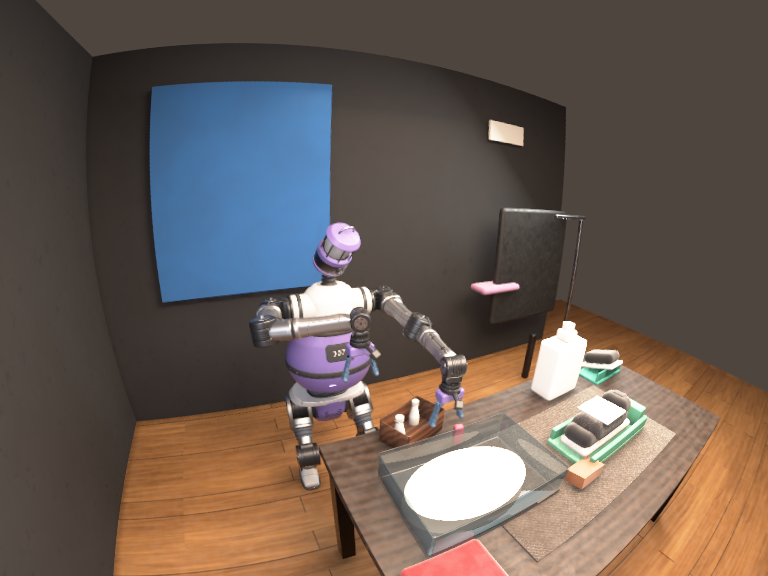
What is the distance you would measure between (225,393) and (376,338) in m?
1.263

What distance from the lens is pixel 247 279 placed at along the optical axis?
7.072 ft

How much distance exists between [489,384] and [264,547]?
7.281 feet

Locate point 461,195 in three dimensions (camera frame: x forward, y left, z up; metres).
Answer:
(2.764, -0.632, 0.754)

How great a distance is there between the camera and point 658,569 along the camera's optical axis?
1.000m

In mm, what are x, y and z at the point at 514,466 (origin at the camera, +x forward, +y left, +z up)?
(1018, -435, -595)

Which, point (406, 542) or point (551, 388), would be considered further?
point (551, 388)

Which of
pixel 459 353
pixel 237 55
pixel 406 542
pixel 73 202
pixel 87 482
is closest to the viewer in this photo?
pixel 406 542

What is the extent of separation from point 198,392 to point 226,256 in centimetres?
106.7

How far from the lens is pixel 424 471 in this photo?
1019mm

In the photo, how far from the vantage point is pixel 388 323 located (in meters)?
2.812

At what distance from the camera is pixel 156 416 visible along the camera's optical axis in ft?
7.134

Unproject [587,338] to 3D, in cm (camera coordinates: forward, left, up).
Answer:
(377.0, -247.1, -61.3)

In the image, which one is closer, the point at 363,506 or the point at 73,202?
the point at 363,506

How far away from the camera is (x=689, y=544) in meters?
1.060

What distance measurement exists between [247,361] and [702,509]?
3319mm

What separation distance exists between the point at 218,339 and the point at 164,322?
40.4cm

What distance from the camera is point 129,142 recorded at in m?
1.645

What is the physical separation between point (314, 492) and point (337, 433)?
21.93 inches

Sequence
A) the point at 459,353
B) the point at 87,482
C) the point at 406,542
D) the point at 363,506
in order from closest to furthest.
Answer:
the point at 406,542 < the point at 363,506 < the point at 87,482 < the point at 459,353

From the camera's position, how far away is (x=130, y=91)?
5.057ft

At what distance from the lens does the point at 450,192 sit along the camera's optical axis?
8.898 ft

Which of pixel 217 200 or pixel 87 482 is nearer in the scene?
pixel 87 482
